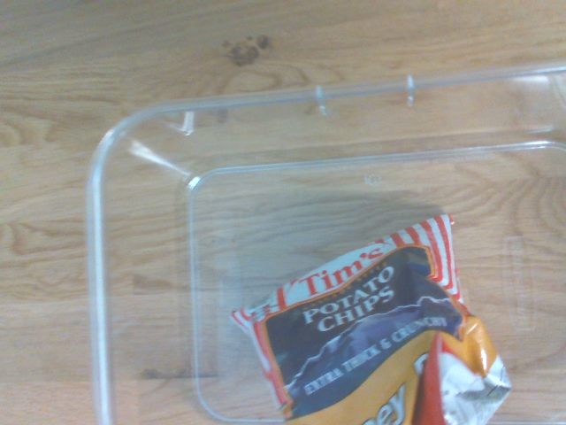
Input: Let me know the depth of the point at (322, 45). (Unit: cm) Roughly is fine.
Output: Around 32 cm.
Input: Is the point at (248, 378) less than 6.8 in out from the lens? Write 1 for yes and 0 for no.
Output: 0
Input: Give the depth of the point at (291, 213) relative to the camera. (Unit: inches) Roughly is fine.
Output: Around 12 in.
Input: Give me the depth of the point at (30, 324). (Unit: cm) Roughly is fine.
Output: Around 34 cm.
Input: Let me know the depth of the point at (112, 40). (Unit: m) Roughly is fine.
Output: Around 0.35 m.
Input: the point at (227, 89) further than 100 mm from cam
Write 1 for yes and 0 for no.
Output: 1
